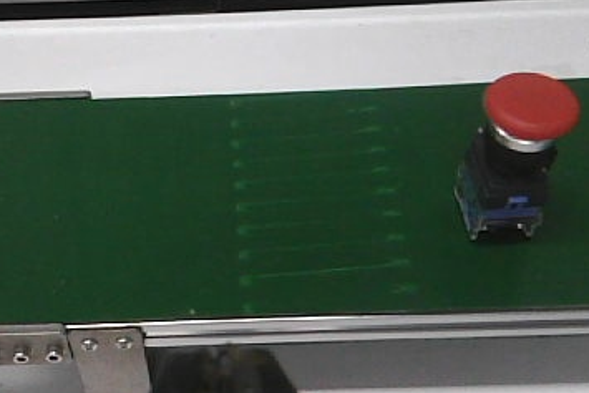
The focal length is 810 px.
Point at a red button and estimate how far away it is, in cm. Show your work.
Position in the image: (528, 105)
Edge pixels: (485, 106), (579, 106)
Apparent size = 579 − 485 = 94 px
Actual size ≈ 3.8 cm
Depth = focal length × actual size ÷ apparent size = 810 × 3.8 ÷ 94 = 32.7 cm
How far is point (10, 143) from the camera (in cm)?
43.9
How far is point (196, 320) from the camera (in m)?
0.365
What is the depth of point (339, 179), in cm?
41.5
